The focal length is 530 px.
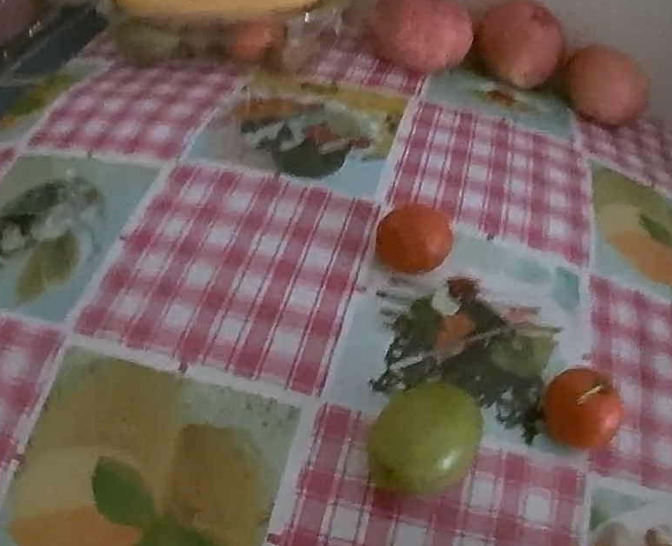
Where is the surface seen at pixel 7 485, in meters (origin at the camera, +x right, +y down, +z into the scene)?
(-0.140, 0.077, 0.180)

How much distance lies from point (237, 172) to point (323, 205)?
5.5cm

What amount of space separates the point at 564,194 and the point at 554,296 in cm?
8.8

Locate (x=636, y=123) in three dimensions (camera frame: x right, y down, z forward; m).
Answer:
(0.259, -0.153, 0.416)

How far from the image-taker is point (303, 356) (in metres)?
0.229

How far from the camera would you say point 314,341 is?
0.235 meters

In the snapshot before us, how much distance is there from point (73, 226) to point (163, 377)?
11.6 cm

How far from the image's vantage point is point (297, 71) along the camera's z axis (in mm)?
382

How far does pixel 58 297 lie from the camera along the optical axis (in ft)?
0.787

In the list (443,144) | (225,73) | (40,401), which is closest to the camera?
(40,401)

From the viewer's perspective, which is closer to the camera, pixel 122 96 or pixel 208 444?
pixel 208 444

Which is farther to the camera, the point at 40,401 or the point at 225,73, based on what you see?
the point at 225,73

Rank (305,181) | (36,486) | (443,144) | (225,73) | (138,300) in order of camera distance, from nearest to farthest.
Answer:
(36,486) < (138,300) < (305,181) < (443,144) < (225,73)

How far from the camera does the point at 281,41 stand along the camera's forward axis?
0.365 m

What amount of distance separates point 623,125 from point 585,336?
0.243 meters

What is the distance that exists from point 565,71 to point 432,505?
14.36 inches

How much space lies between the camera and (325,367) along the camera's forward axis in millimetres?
227

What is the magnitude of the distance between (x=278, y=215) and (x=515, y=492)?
7.10 inches

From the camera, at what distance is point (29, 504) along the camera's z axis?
0.175 meters

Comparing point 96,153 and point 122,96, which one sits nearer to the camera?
point 96,153

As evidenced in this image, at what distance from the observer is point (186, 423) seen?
0.204 m

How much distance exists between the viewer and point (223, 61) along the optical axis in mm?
387

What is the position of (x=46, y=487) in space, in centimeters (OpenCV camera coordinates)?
(-12.1, 7.8, 18.1)
